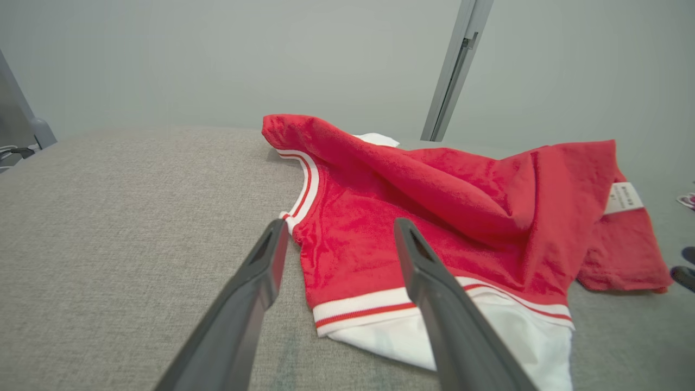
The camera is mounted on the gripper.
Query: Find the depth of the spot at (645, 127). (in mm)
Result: Roughly 724 millimeters
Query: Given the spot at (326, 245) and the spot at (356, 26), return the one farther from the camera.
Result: The spot at (356, 26)
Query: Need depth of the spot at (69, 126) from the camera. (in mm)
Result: Roughly 631 millimeters
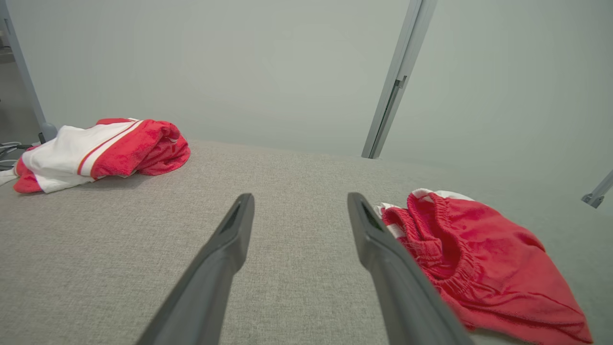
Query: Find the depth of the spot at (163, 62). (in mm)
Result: Roughly 603 millimeters
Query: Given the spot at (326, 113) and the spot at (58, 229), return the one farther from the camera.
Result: The spot at (326, 113)
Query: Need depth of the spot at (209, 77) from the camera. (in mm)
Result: Roughly 633 millimeters
